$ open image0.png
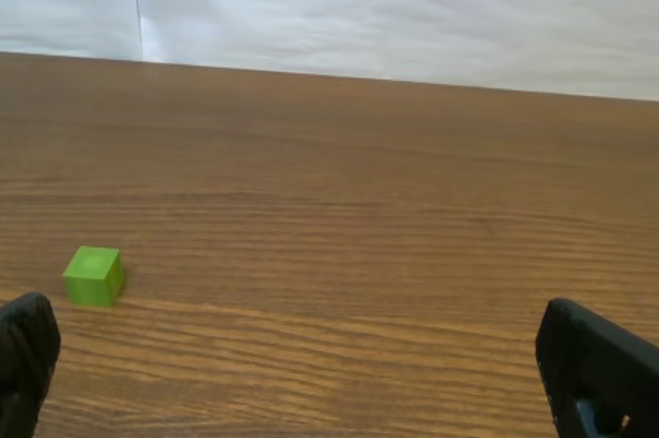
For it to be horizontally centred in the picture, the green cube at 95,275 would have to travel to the right.
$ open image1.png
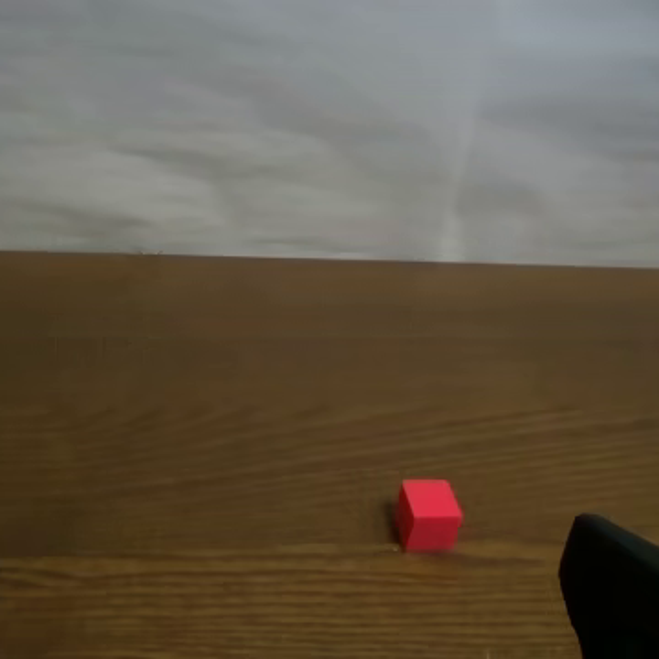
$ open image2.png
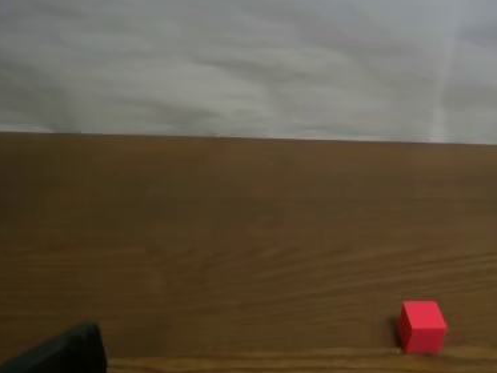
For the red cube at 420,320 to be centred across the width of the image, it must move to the left.
